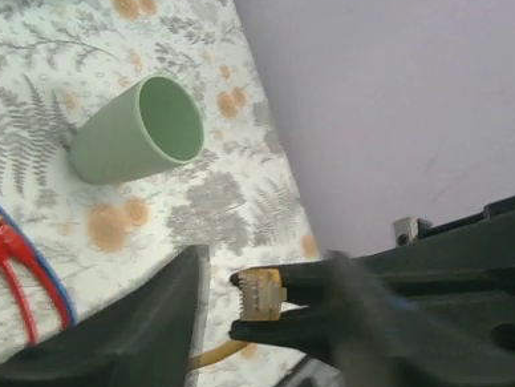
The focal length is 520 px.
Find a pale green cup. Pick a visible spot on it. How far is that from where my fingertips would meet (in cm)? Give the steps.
Where the fingertips would meet: at (263, 260), depth ≈ 14.9 cm
Pale green cup: at (134, 130), depth ≈ 39.7 cm
Forward = object depth − fingertip depth = 39.7 − 14.9 = 24.8 cm
Right of the fingertips ≈ -10.1 cm
Down from the fingertips ≈ -6.9 cm
Total distance = √(forward² + right² + down²) = √(24.8² + (-10.1)² + (-6.9)²) = 27.7 cm
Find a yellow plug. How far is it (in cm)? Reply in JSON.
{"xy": [260, 293], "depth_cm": 15.5}
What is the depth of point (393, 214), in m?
0.773
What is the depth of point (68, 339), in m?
0.083
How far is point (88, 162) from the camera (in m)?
0.447
